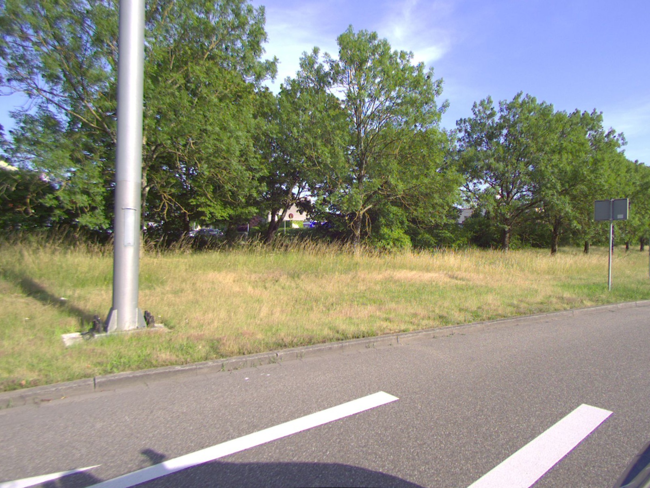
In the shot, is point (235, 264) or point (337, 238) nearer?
point (235, 264)

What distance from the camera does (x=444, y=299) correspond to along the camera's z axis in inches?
358

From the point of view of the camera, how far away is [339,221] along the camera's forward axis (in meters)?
25.2

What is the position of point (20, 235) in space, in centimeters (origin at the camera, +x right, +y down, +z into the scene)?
(-1522, -40, 2075)

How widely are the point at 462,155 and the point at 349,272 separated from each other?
53.4 feet

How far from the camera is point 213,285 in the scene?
10.1 meters

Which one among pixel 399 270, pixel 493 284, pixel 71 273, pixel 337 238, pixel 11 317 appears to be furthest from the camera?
pixel 337 238

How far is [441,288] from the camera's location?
36.1 feet

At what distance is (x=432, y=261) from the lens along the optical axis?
1655 centimetres

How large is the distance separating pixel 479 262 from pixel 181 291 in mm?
14211

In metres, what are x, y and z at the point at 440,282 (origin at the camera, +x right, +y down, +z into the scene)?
(3.65, 1.15, 12.59)

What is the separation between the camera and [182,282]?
32.5 feet

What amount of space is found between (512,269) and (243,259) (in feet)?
39.0

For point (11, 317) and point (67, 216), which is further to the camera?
point (67, 216)

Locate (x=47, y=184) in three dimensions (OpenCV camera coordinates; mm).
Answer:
(-7248, -1500, 10803)

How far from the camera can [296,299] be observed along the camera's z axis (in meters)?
9.01

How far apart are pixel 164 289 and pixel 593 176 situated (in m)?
25.8

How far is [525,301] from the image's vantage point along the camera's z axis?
897cm

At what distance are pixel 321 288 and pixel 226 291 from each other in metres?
2.40

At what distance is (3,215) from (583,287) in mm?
25808

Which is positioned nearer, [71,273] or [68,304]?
[68,304]

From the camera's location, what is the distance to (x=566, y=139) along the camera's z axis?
82.6ft

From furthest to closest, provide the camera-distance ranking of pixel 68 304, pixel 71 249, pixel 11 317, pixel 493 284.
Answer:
pixel 493 284, pixel 71 249, pixel 68 304, pixel 11 317
